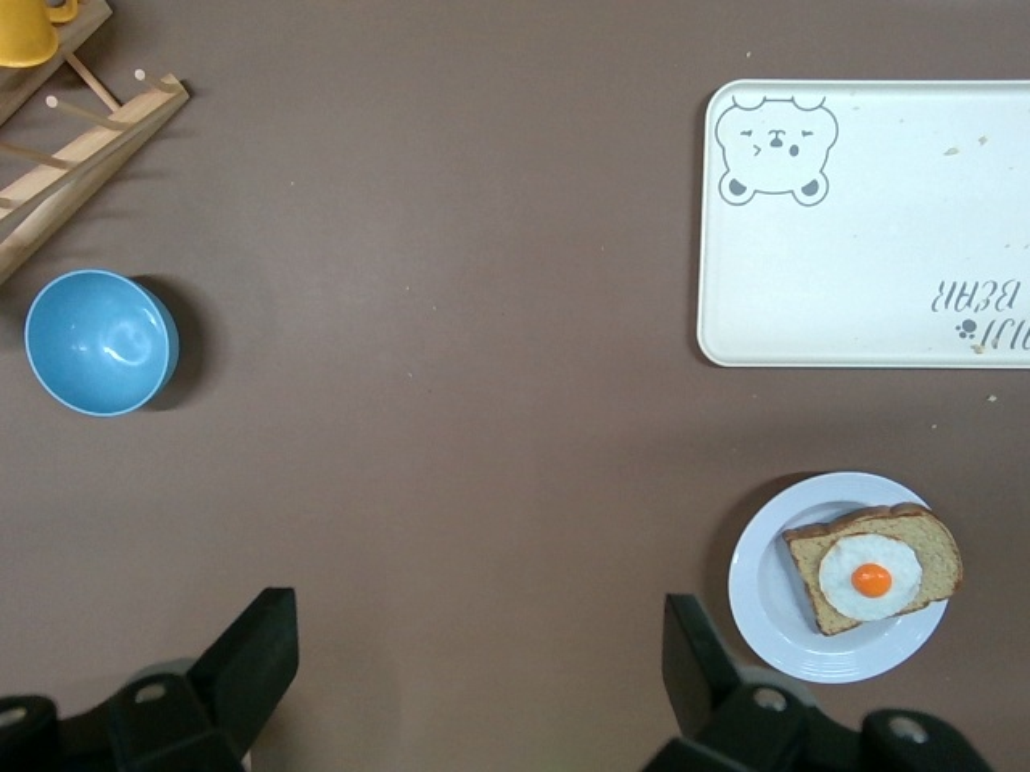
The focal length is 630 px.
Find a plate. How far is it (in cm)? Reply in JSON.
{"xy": [770, 603], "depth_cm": 62.9}
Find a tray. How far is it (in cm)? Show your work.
Position in the image: (866, 205)
Opposite edges: (863, 365), (865, 82)
Apparent span = √((865 − 863)² + (365 − 82)²) = 283 px
Physical span ≈ 26.8 cm
Distance = focal length × physical span / apparent span = 630 × 26.8 / 283 = 59.7 cm
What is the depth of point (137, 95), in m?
0.596
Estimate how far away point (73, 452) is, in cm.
63.9
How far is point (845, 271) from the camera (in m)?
0.604
